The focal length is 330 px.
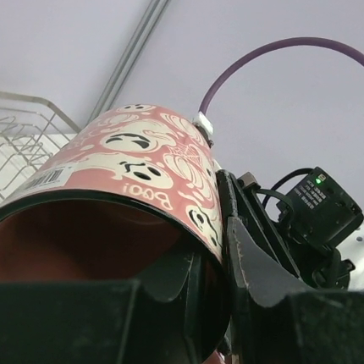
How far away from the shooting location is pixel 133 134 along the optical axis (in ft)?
0.444

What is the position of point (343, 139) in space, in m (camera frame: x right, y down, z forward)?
(0.367, -0.095, 0.719)

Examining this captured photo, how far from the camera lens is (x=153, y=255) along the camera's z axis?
6.38 inches

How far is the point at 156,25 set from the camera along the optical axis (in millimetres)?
859

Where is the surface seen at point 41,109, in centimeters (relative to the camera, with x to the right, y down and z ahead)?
(-32.6, -16.8, 80.1)

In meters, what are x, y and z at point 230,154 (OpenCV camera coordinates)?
(0.124, -0.070, 0.833)

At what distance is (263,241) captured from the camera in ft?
0.677

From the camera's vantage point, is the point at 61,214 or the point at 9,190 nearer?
the point at 61,214

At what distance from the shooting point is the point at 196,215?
10.8 cm

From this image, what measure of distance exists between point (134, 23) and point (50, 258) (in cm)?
81.9

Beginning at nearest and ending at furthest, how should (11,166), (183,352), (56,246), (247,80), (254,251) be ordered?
(183,352) → (254,251) → (56,246) → (11,166) → (247,80)

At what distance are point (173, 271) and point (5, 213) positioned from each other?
2.03 inches

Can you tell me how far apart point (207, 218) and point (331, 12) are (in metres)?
0.756

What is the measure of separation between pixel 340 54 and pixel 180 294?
0.778 metres

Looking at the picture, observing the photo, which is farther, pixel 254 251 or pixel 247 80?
pixel 247 80

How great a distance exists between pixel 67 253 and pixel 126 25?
0.800 metres

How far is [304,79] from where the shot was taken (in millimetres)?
733

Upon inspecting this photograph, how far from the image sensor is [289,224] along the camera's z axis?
278 mm

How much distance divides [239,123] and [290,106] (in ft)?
0.428

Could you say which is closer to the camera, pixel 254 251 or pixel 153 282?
pixel 153 282

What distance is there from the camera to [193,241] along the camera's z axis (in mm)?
105

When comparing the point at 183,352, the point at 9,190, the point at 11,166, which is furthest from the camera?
the point at 11,166

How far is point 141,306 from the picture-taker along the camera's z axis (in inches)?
1.63
